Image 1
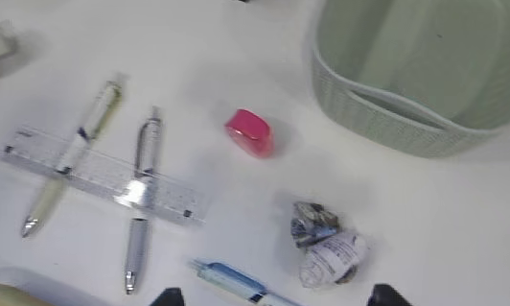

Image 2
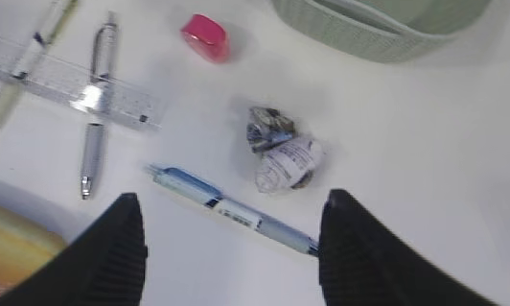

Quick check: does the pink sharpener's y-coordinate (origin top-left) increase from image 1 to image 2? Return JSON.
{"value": "no"}
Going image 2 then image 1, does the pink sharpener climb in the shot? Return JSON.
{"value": "no"}
